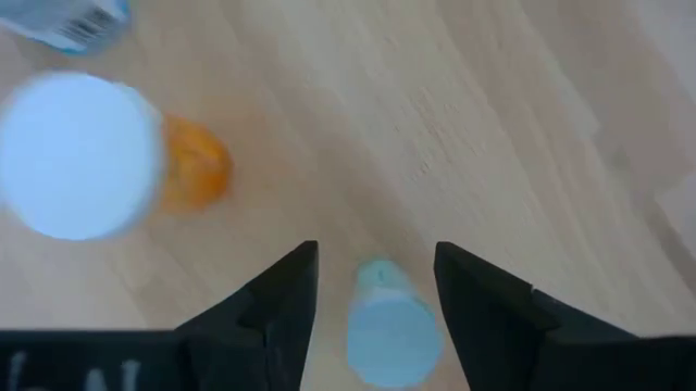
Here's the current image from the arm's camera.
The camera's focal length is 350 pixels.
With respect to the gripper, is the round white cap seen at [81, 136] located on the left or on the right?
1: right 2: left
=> 2: left
